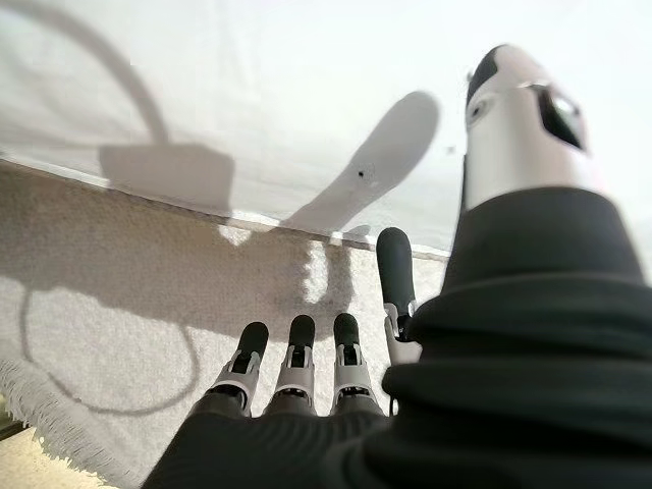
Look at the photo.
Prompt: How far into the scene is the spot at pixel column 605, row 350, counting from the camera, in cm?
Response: around 4 cm

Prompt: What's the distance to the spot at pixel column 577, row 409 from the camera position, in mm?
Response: around 40 mm

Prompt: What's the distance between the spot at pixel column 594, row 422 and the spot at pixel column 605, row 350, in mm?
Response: around 10 mm

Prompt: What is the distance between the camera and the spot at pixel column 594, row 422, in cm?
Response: around 4 cm

